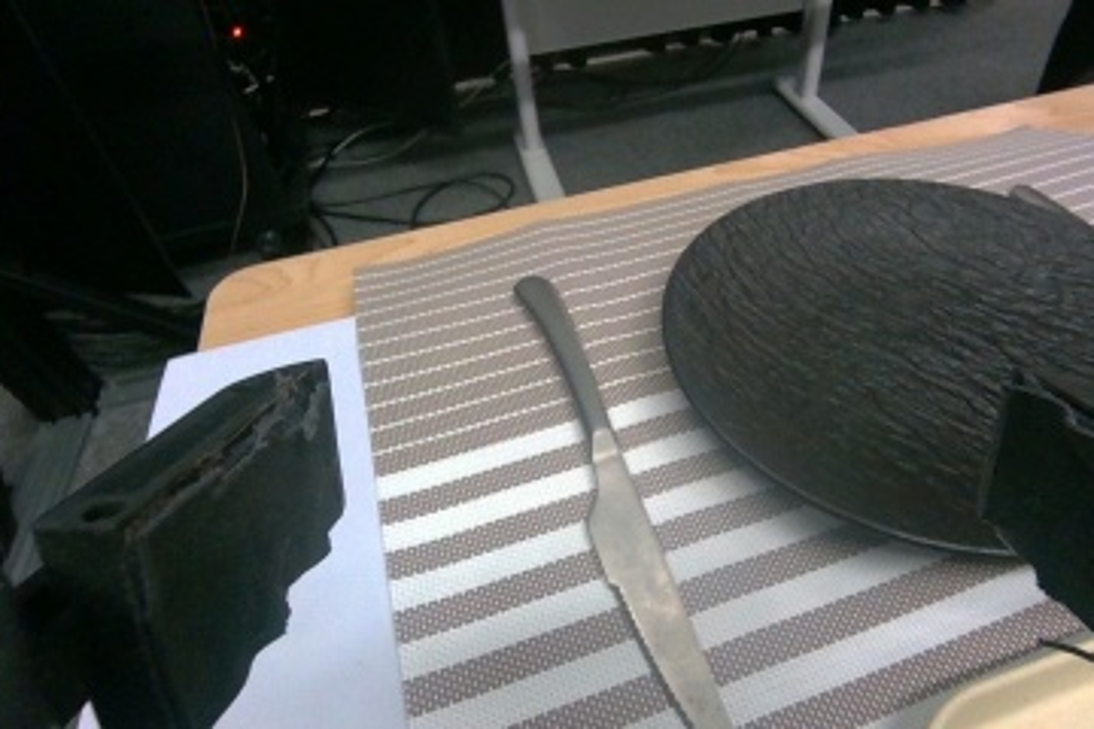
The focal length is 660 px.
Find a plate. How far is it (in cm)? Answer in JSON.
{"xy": [940, 350], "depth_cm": 26.6}
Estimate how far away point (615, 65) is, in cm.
203.1
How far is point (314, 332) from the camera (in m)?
0.313
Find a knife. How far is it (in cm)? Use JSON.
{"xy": [609, 502], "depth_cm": 23.4}
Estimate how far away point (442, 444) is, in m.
0.259
